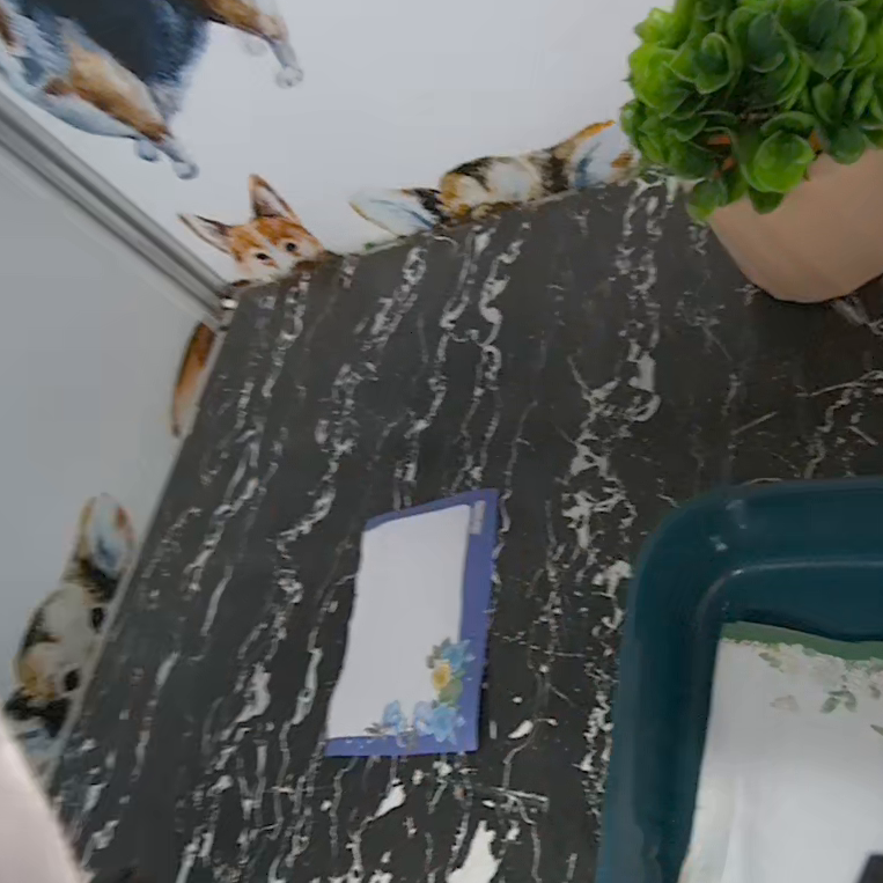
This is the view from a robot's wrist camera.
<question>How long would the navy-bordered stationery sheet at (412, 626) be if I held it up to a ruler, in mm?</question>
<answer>164 millimetres</answer>
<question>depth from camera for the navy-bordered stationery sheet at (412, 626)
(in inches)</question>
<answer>21.0 inches</answer>
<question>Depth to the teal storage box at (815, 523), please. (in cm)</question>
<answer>38.8 centimetres</answer>
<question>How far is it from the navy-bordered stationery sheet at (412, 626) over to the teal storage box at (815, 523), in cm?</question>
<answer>27.5 centimetres</answer>
